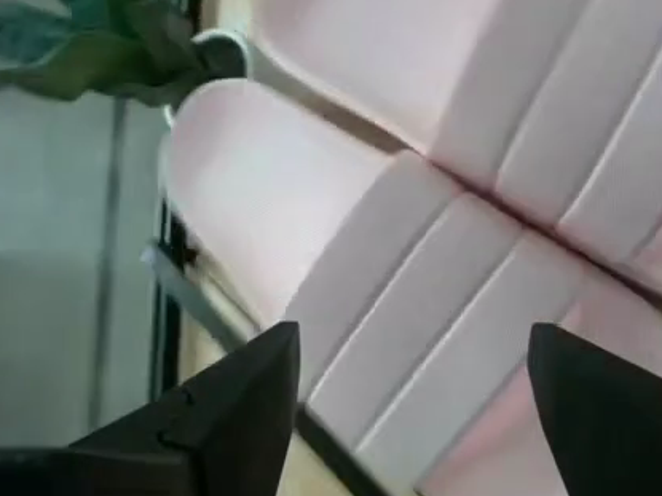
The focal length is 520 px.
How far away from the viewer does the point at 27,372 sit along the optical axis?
2187mm

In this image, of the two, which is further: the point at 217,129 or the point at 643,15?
the point at 217,129

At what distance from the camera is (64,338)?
6.846 ft

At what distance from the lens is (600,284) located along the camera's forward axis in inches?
6.71

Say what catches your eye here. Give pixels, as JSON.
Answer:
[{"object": "ribbed straps", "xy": [458, 267]}]

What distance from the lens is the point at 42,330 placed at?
2.176 m

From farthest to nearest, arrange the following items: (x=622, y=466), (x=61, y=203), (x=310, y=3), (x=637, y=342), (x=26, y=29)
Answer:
(x=61, y=203)
(x=26, y=29)
(x=310, y=3)
(x=637, y=342)
(x=622, y=466)

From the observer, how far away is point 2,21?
13.84 inches

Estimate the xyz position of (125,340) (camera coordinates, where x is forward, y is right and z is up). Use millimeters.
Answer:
(1898, -726, -330)

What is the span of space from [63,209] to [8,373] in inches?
28.54

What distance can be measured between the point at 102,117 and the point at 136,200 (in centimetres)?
44.0

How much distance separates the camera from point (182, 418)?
0.211ft

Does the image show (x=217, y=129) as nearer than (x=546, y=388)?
No

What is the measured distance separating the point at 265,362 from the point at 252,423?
10mm

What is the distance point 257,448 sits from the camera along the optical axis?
78 millimetres

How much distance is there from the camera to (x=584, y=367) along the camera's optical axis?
0.080 metres

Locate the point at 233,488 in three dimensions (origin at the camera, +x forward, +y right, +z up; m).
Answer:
(0.069, -0.013, -0.032)

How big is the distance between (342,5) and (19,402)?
7.991ft
